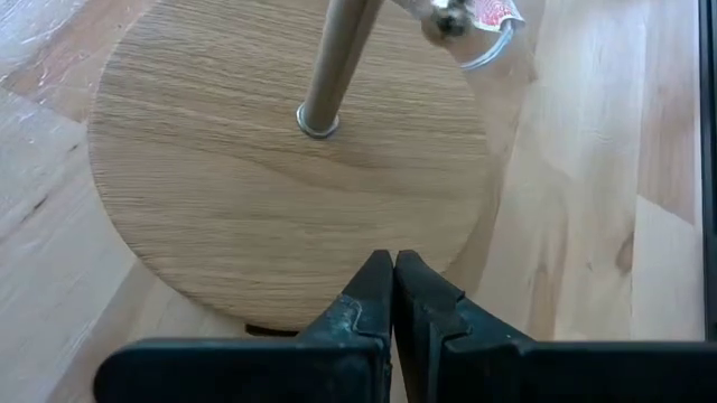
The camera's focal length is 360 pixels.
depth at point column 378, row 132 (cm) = 15.1
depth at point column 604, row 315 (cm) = 18.4
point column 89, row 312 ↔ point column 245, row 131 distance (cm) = 8.1
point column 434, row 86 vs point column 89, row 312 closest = point column 89, row 312
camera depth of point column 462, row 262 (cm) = 16.8
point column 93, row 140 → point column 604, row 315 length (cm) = 23.6
